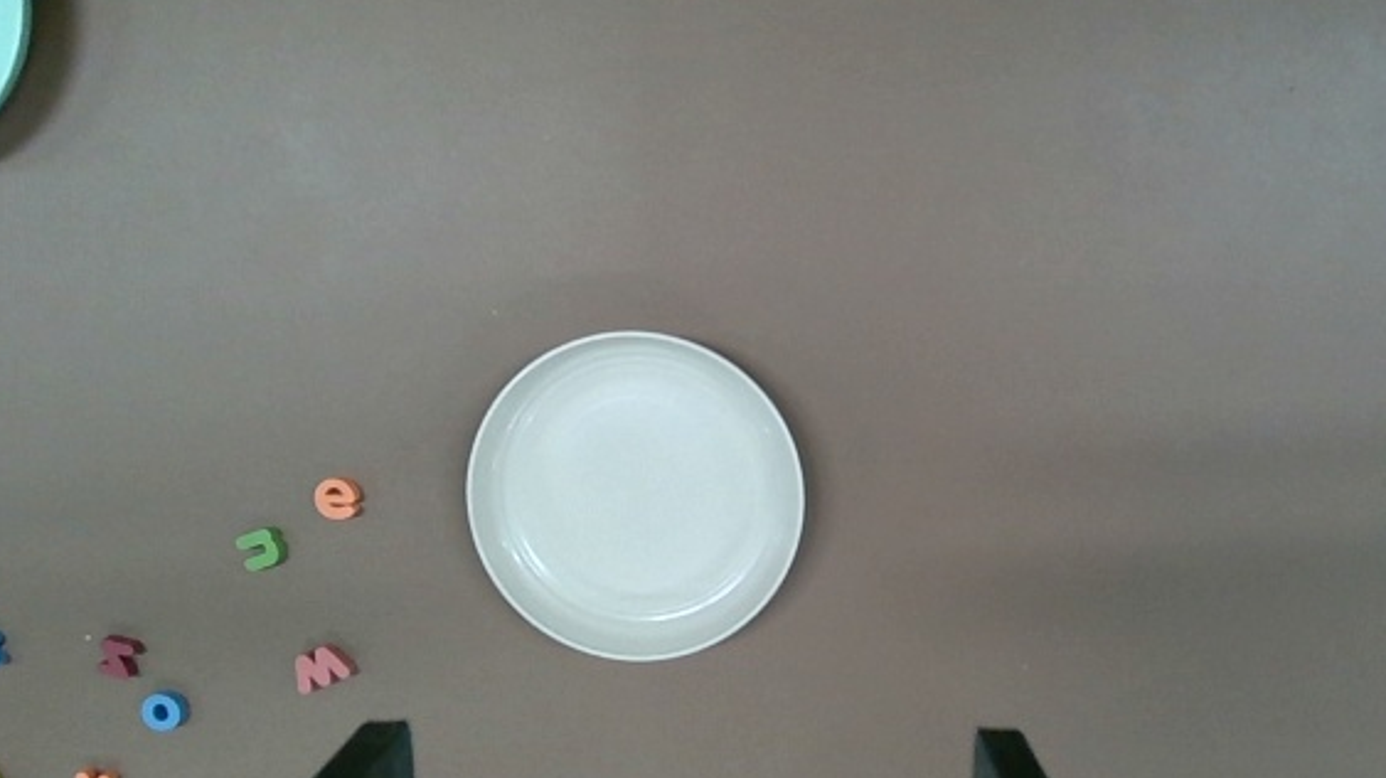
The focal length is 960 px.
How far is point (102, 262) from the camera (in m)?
0.575
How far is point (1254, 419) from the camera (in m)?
0.565
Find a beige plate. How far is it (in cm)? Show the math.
Pixel: (636, 496)
Endpoints: (466, 497), (806, 497)
Size in the image = 806 − 466 = 340 px
Physical size ≈ 20.1 cm
Depth = focal length × physical size / size in the image = 960 × 20.1 / 340 = 56.8 cm
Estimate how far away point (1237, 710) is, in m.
0.590
